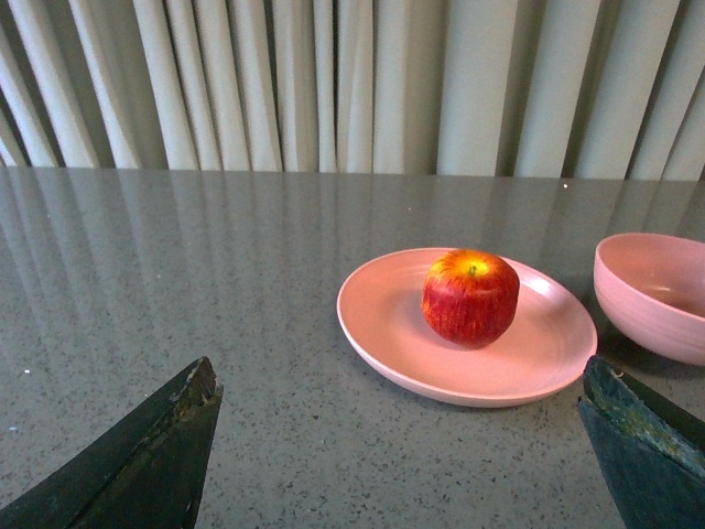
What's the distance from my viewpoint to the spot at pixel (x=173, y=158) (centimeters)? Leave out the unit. 74.8
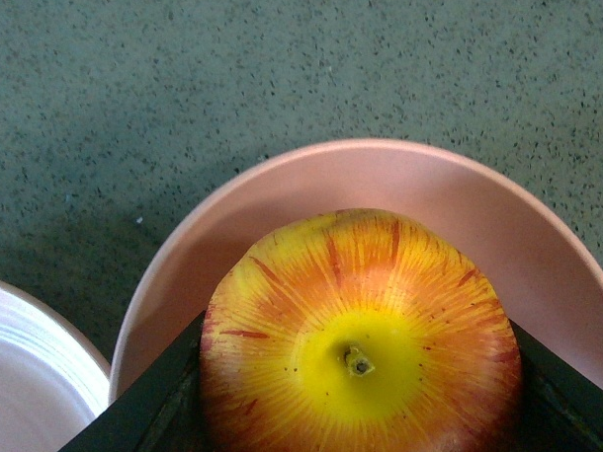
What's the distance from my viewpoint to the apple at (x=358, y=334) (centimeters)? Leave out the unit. 7.1
